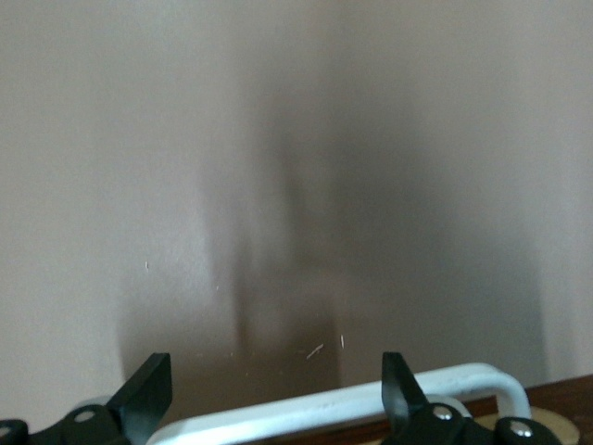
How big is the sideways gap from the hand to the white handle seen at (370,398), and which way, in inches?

Right by 1.6 inches

